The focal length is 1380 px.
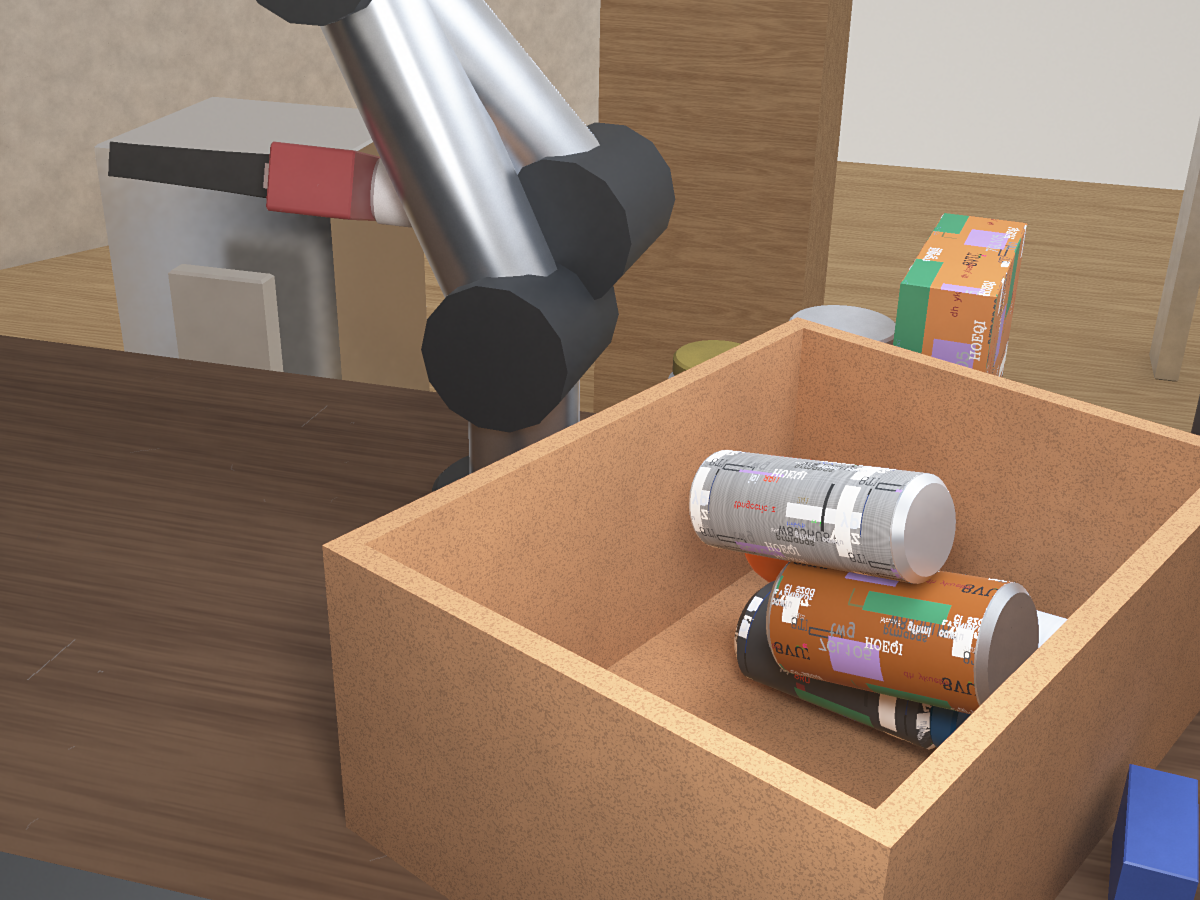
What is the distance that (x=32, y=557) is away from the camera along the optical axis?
951mm

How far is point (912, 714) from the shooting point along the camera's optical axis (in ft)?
2.365

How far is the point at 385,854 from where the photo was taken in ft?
2.296

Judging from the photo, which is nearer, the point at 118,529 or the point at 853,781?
the point at 853,781

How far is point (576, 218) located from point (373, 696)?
0.376 meters

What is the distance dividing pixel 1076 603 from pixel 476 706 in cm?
41.3

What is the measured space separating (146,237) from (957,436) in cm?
151.9

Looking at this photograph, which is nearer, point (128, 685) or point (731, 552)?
point (128, 685)

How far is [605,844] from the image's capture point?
574 mm

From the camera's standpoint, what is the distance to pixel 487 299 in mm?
868

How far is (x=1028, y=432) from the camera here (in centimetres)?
81.6

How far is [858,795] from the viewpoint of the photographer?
742 mm

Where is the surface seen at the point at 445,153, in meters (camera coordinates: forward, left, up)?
(0.857, 0.096, 0.184)

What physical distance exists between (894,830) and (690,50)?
7.568 feet

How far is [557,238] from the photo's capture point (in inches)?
35.92

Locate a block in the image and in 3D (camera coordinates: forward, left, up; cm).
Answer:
(1155, 838), at (65.0, -26.2, -18.3)

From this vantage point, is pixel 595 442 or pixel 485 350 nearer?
pixel 595 442

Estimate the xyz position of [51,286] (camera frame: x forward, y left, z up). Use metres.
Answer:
(3.865, 1.538, 0.458)
